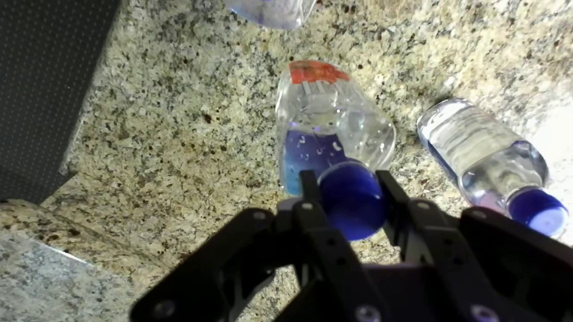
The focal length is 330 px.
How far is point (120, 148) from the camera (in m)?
0.41
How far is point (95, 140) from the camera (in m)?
0.41
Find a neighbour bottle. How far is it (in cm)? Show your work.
Pixel: (277, 14)
Edges: (237, 14), (309, 14)
Apparent span = 309 - 237 = 72 px
True span ≈ 4.7 cm
Distance from the camera = focal length * true span / apparent span = 330 * 4.7 / 72 = 21.5 cm
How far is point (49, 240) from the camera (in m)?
0.33
